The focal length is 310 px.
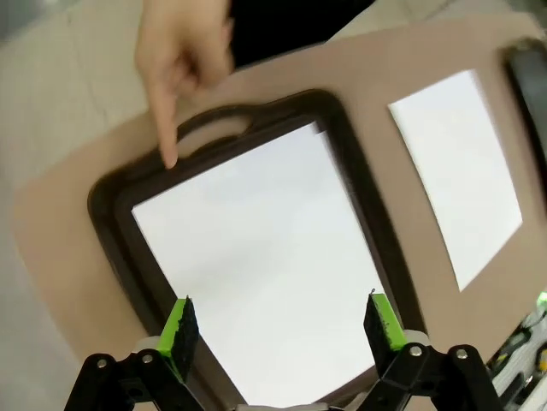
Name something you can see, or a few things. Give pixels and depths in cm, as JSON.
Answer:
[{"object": "tray", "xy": [257, 258], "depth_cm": 32.3}]

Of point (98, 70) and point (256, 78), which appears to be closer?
point (256, 78)

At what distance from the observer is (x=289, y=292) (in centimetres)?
33.1

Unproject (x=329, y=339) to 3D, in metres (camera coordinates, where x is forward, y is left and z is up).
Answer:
(0.342, -0.068, -0.157)

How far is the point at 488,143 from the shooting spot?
1.367 ft

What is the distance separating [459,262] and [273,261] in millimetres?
287

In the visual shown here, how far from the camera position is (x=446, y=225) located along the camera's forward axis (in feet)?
1.276

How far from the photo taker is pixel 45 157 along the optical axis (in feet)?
3.300

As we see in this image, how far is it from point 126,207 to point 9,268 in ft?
3.860

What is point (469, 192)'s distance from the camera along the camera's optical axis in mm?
402

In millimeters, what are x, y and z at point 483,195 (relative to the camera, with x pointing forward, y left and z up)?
(411, -335, 19)

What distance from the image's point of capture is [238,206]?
31.8cm

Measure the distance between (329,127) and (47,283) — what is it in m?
0.368

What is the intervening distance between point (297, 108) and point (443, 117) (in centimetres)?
23.2

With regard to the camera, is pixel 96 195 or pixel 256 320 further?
pixel 256 320

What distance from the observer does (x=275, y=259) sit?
328 millimetres

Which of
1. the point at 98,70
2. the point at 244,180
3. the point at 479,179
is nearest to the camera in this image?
the point at 244,180

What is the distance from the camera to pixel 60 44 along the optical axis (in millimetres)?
1015
